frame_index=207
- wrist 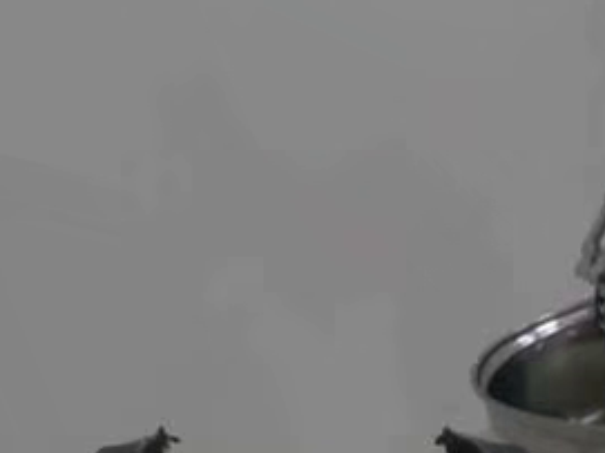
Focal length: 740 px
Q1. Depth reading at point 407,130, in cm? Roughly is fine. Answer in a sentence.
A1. The estimated depth of point 407,130 from the camera is 64 centimeters.

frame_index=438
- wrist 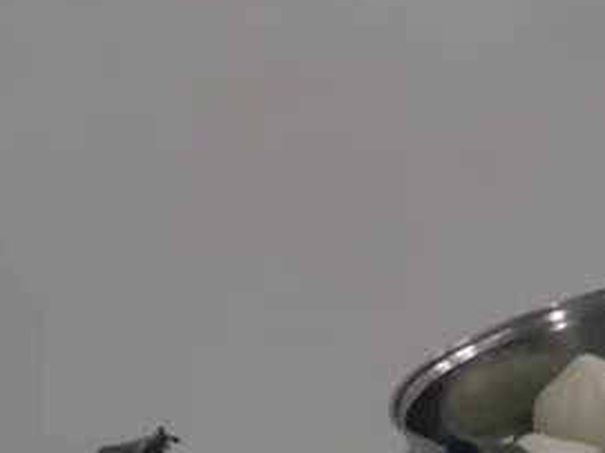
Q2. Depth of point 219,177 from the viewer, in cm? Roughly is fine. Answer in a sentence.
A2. The distance from the camera to point 219,177 is 64 centimeters.

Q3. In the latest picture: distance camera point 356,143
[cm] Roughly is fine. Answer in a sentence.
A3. Point 356,143 has a depth from the camera of 65 centimeters.

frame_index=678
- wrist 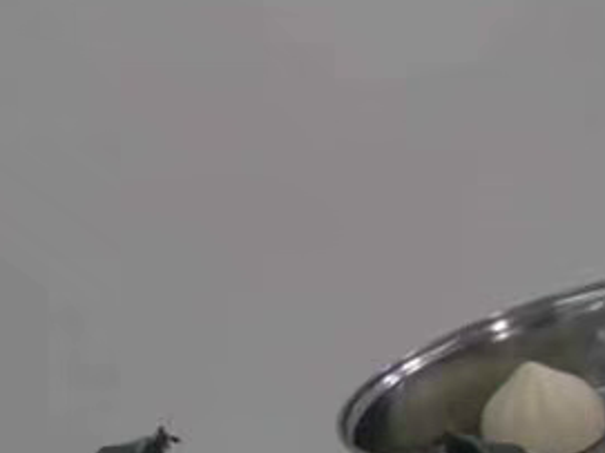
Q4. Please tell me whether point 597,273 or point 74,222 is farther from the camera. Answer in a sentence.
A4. Checking point 597,273 against point 74,222, the farther from the camera turns out to be point 597,273.

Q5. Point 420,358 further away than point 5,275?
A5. Nope.

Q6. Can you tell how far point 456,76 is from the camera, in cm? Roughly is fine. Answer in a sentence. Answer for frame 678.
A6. The distance from the camera to point 456,76 is 69 centimeters.

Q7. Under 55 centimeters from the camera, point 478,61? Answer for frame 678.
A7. Nope.

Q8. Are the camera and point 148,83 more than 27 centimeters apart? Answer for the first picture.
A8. Yep.

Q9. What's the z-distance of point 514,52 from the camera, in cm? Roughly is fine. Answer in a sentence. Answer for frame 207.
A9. From the lens, point 514,52 is about 65 centimeters away.

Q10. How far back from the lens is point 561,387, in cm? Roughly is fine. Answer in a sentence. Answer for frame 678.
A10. Judging by eye, point 561,387 is 45 centimeters from the camera.

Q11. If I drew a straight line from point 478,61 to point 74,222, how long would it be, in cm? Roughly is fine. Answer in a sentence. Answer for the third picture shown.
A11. The real-world distance between point 478,61 and point 74,222 is approximately 39 centimeters.

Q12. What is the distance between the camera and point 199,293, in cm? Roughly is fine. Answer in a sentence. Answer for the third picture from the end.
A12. Point 199,293 lies at roughly 62 centimeters from the camera.

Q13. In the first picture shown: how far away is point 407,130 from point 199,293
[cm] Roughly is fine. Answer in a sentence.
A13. Measured in 3D, the distance from point 199,293 to point 407,130 is 23 centimeters.

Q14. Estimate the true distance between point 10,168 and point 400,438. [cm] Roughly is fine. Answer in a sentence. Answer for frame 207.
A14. The segment joining point 10,168 and point 400,438 has a length of 41 centimeters.

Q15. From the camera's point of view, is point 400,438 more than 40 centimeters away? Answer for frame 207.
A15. Yep.

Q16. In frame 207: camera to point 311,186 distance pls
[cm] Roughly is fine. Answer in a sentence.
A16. The range from the camera to point 311,186 is 63 centimeters.

